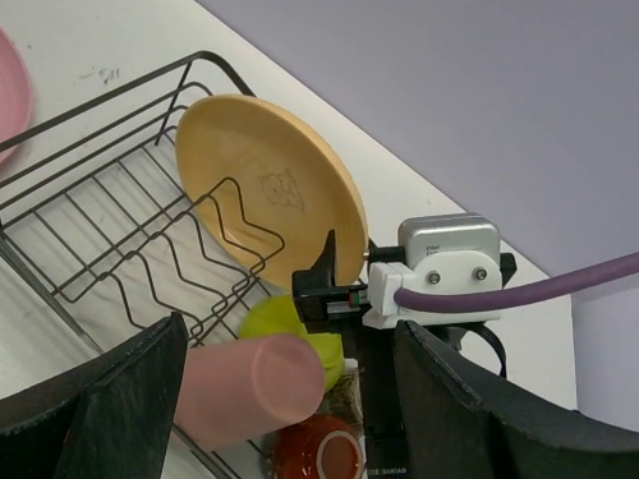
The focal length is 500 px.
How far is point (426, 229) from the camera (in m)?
0.214
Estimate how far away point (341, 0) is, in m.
0.563
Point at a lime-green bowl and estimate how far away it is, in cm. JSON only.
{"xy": [283, 323], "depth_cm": 44.5}
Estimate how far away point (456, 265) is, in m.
0.213
